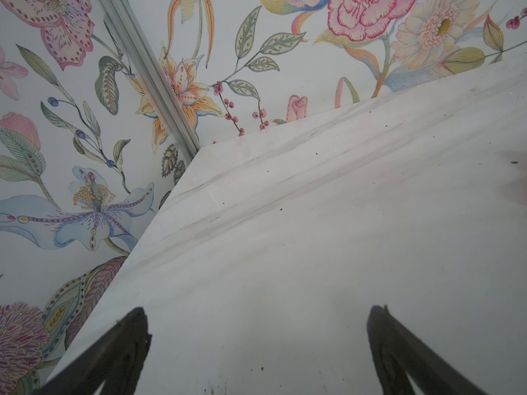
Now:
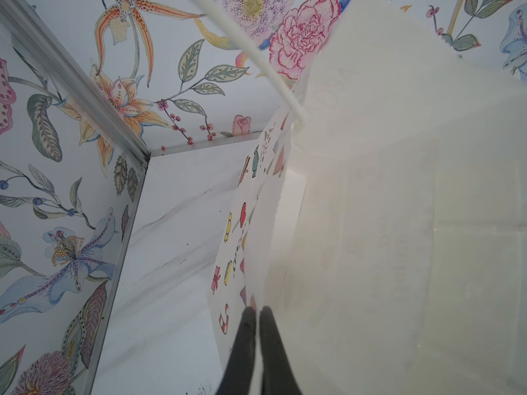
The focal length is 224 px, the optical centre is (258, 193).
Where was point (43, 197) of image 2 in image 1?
[87, 134]
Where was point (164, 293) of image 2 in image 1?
[183, 252]
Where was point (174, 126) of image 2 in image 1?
[227, 115]
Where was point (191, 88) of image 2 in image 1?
[246, 65]
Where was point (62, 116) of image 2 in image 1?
[128, 84]
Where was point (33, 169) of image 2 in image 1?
[87, 107]
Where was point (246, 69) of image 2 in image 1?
[302, 35]
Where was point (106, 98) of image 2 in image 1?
[169, 84]
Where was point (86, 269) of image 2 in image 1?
[107, 230]
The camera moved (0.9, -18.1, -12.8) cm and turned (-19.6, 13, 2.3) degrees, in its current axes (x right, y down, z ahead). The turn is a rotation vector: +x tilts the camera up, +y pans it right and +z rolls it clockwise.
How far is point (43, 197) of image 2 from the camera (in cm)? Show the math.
Same point in image 1: (87, 134)
Lens distortion: small
With the camera's turn undone = (87, 134) rotated by (19.6, -13, -2.3) degrees = (-69, 19)
Shift in y = 19 - 197 = -178 px
Pixels from centre = 19 - 193 = -174 px
Depth = (focal length · move down - pixels from centre · move ahead) / shift = (224 · (-18.1) - (-174) · (-12.8)) / (-178) = (-4054.4 - 2227.2) / (-178) = -6281.6 / (-178) = 35.3 cm
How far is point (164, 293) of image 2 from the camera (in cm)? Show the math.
Same point in image 1: (183, 252)
Lens distortion: small, but non-square pixels can throw off triangulation
Depth ≈ 38.6 cm
